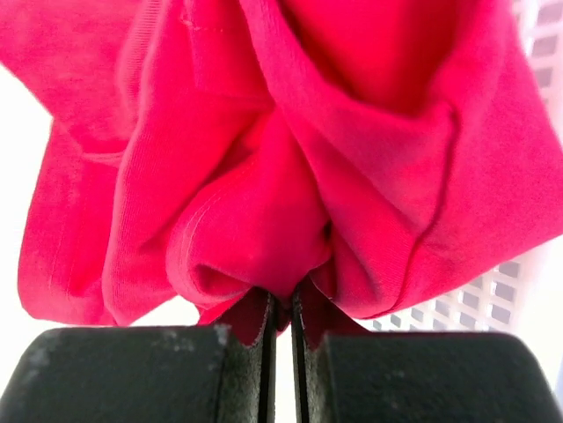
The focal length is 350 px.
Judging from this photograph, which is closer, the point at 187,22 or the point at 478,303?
the point at 187,22

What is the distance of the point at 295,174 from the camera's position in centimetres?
11.0

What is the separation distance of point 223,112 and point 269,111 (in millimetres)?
15

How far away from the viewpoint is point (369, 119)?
9.8 cm

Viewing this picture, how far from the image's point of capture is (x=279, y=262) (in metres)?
0.111

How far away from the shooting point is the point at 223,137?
11.7 cm

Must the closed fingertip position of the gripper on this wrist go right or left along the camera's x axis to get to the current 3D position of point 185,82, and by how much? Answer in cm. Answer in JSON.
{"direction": "left", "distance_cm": 3.1}

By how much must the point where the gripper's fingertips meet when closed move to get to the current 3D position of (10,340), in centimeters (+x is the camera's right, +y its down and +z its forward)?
(-14.6, 4.8, 3.2)

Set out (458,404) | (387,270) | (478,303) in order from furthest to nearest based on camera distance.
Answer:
(478,303) > (387,270) > (458,404)

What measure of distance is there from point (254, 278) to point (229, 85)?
6.2 cm

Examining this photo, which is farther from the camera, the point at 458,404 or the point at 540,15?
the point at 540,15

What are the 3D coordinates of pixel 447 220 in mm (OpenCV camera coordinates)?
(49, 1, 106)

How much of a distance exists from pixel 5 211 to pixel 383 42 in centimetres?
18.3

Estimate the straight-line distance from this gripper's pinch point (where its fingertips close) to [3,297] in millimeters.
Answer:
149

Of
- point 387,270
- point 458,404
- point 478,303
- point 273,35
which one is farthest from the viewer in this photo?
point 478,303

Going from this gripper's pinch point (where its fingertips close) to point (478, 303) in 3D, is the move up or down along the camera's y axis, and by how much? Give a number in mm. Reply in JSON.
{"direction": "down", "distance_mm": 22}

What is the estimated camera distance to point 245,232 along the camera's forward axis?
0.108 metres

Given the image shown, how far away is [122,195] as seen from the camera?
4.52 inches

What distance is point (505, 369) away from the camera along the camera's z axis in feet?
0.102

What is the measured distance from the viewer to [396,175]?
0.102 metres

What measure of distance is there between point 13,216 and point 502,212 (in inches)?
8.25

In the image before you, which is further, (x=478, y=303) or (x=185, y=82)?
(x=478, y=303)

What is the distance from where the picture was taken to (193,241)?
106 millimetres

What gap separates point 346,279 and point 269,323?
0.151 ft

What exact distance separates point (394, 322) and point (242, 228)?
13.9 cm

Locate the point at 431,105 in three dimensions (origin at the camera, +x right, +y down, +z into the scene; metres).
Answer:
(0.041, -0.032, 0.098)

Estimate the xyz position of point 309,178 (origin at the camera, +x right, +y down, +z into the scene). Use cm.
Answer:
(0.7, -1.2, 11.1)
